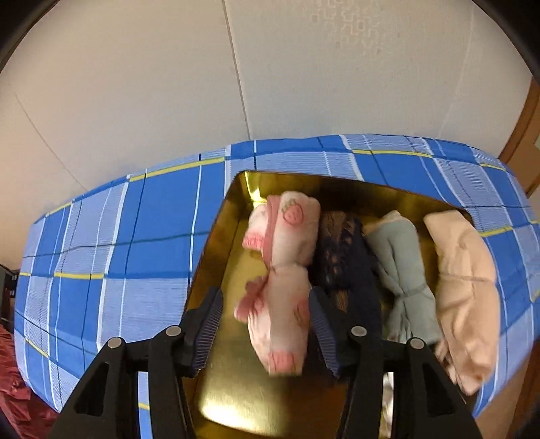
**Question:** What's the camera's distance to pixel x=246, y=213?
A: 11.4 cm
B: 46.3 cm
C: 93.3 cm
D: 23.0 cm
**Answer:** D

**Question:** What's the range from the camera to pixel x=345, y=346?
A: 6.6 cm
B: 17.8 cm
C: 10.8 cm
D: 29.2 cm
**Answer:** A

**Question:** Pick the nearer of pixel x=430, y=258 and pixel x=91, y=284.
A: pixel x=91, y=284
B: pixel x=430, y=258
**Answer:** B

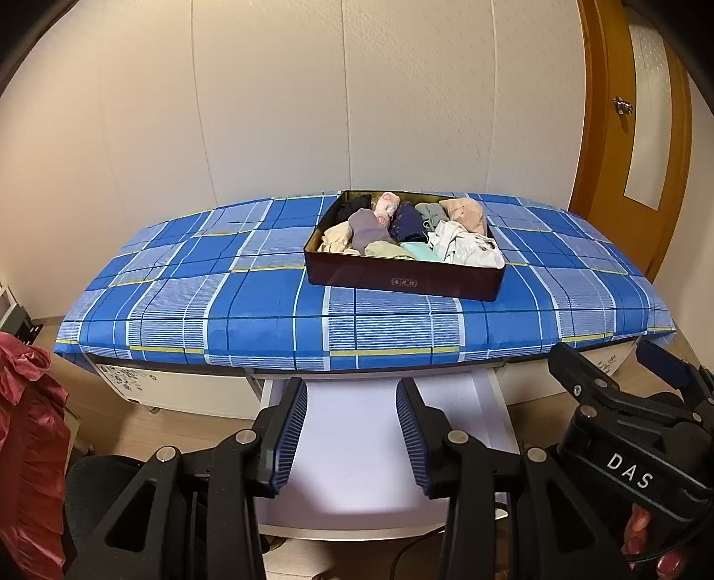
**Question:** What's the camera's distance to the dark box @ x=402, y=279?
A: 23.3 cm
B: 37.2 cm
C: 9.2 cm
D: 14.6 cm
**Answer:** B

**Question:** What's the range from the camera to the blue checked tabletop @ x=201, y=286?
A: 80.8 cm
B: 43.0 cm
**Answer:** B

**Question:** Pick the nearer of pixel x=380, y=493 and pixel x=428, y=91.
A: pixel x=428, y=91
B: pixel x=380, y=493
**Answer:** B

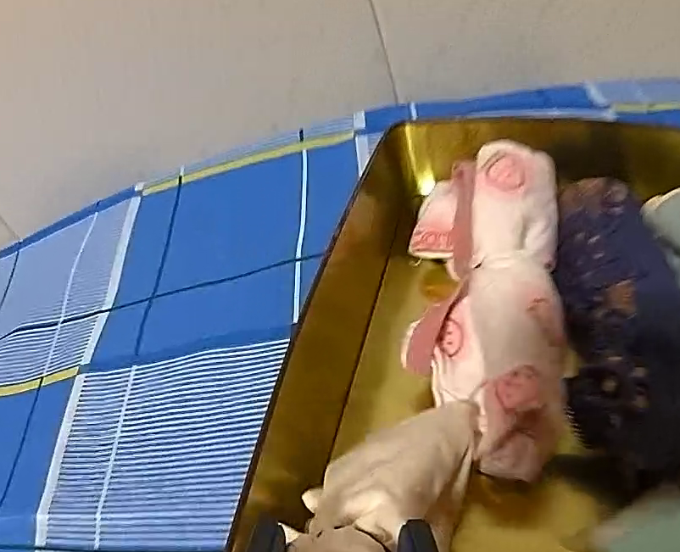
**Question:** What's the camera's distance to the bedcover @ x=30, y=398?
A: 101.5 cm
B: 44.1 cm
C: 29.0 cm
D: 66.9 cm
**Answer:** C

**Question:** What's the range from the camera to the tray @ x=353, y=280?
A: 14.3 cm
B: 22.2 cm
C: 34.4 cm
**Answer:** B

**Question:** Pick the nearer of pixel x=479, y=80 and pixel x=500, y=363.
A: pixel x=500, y=363
B: pixel x=479, y=80
**Answer:** A

